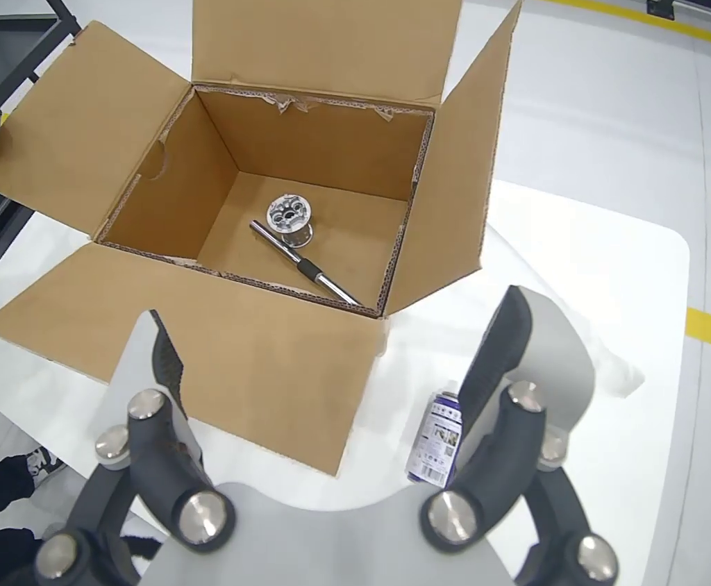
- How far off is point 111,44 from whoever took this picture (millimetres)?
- 326 millimetres
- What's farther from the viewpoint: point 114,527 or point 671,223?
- point 671,223
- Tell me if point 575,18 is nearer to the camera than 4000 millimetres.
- yes
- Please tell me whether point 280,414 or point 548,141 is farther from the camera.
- point 548,141
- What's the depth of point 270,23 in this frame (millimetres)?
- 332 millimetres
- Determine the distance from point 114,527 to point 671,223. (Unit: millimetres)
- 1583 millimetres
